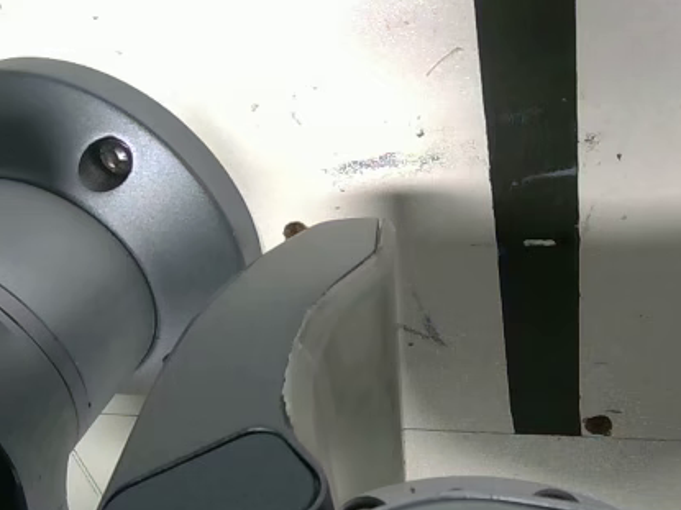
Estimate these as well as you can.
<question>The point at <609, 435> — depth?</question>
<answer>Approximately 18.4cm.</answer>
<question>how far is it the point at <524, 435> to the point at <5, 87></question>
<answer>It's about 16.9cm.</answer>
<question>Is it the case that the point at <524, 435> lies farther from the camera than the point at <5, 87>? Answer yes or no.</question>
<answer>Yes</answer>
